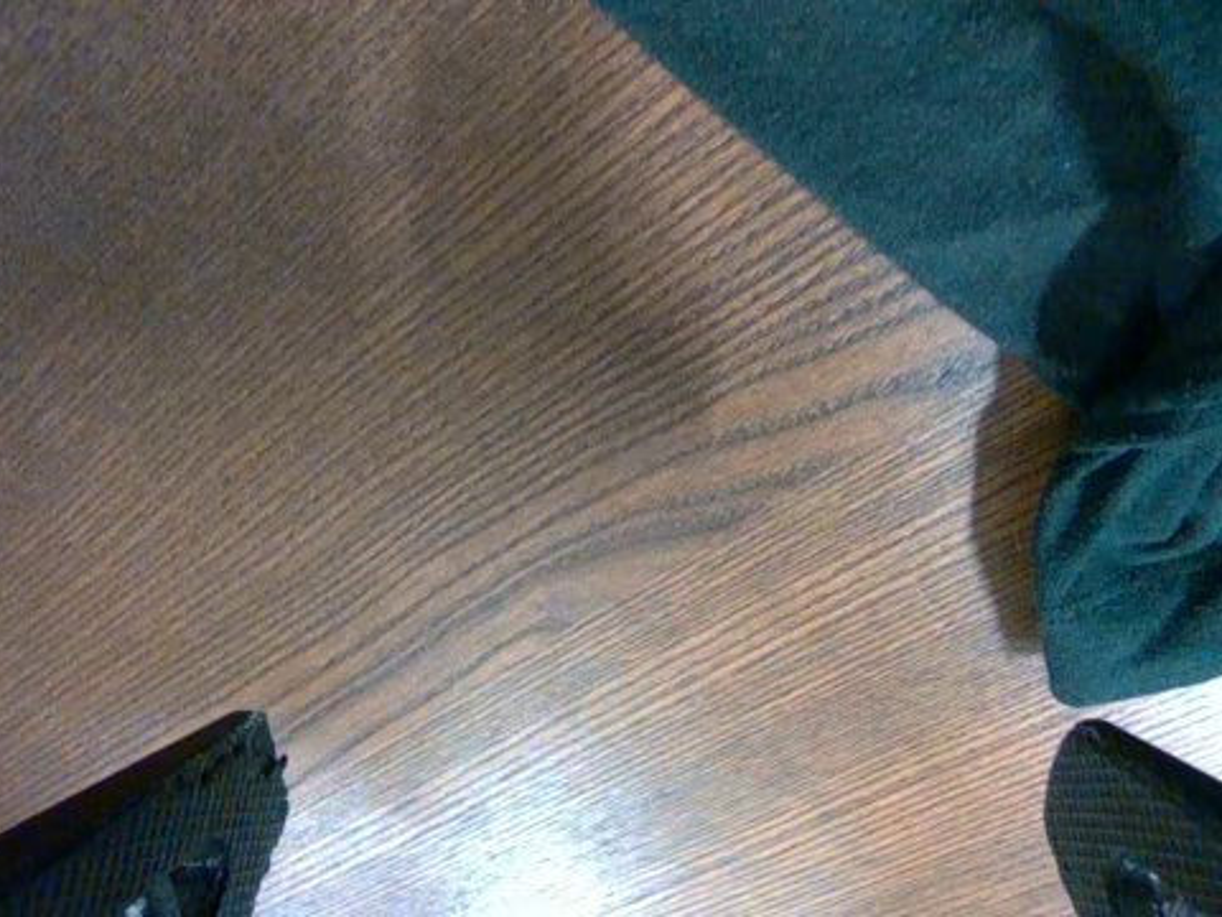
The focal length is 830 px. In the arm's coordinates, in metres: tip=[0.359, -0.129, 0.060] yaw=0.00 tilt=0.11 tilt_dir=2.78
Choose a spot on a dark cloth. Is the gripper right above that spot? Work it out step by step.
Dark cloth: pixel (1182, 255)
Going straight down, the gripper lands at: (704, 501)
Error right in the image ≈ 0.068 m
Error up in the image ≈ 0.051 m
Image right, in the arm's axes = (cos(yaw), sin(yaw)) = (cos(0.00), sin(0.00)) = (1.000, 0.000)
Image up, in the arm's axes = (-sin(yaw), cos(yaw)) = (0.000, 1.000)
Move = error right × image right + error up × image up = 0.068 × (1.000, 0.000) + 0.051 × (0.000, 1.000) = (0.068, 0.051) m
New position = tip + move = (0.359, -0.129) + (0.068, 0.051) = (0.427, -0.078) m
Distance to move = √(0.068² + 0.051²) = 0.085 m
Lined up (within 0.02 m)? 0.085 ≥ 0.02, so no
